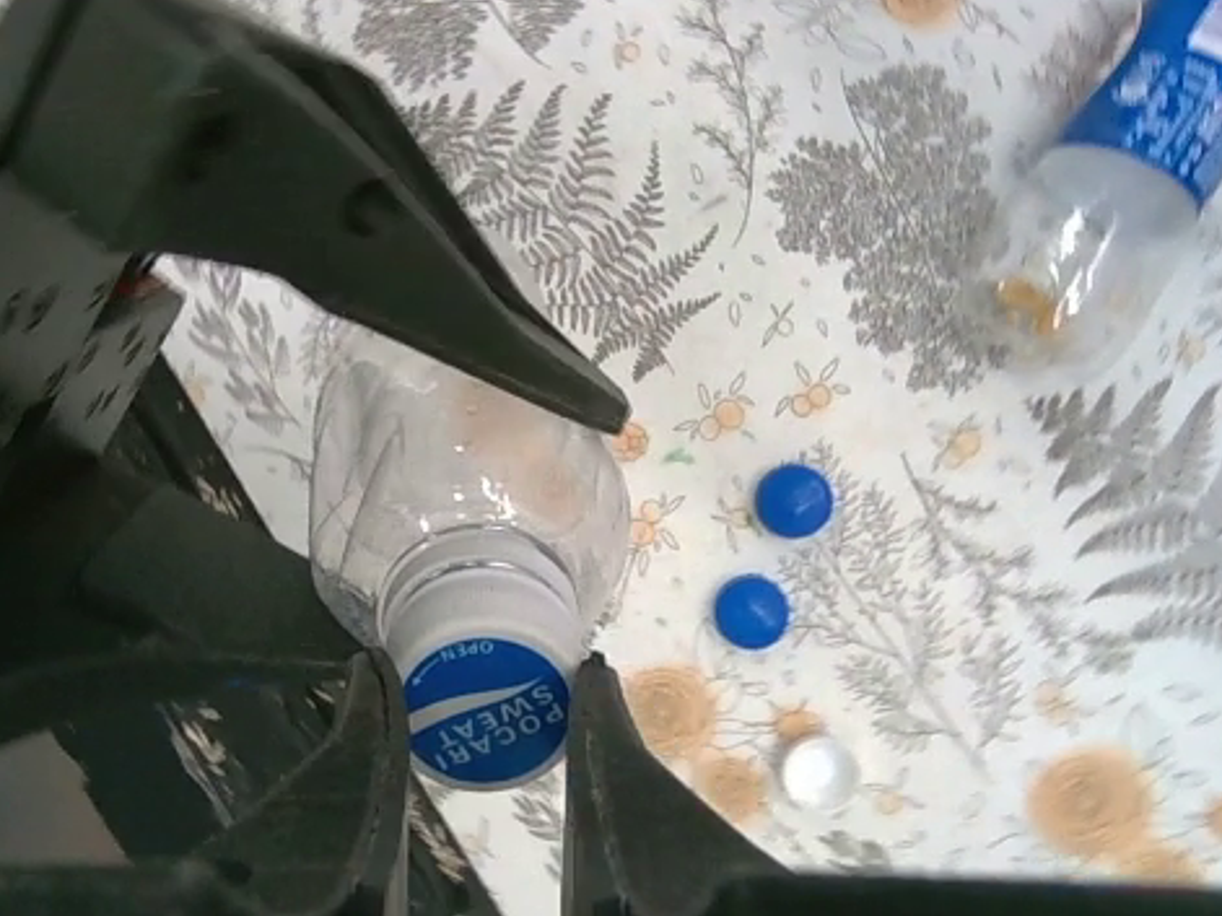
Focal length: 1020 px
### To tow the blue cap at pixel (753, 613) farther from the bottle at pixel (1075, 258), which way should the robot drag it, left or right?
Left

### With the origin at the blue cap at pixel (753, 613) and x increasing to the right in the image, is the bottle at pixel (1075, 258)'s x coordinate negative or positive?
Positive

